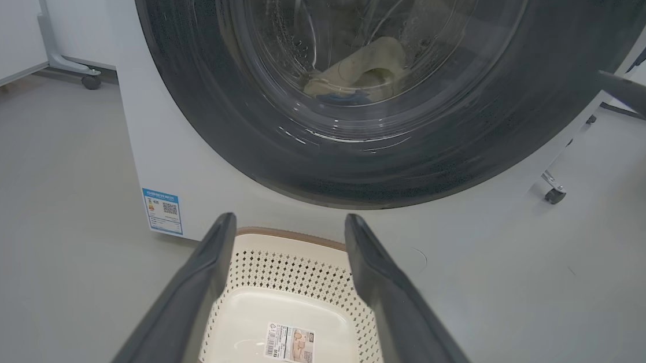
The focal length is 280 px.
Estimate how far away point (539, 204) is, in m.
0.953
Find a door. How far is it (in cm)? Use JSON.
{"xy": [243, 124], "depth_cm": 34.7}
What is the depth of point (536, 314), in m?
0.597
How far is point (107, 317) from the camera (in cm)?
45.8
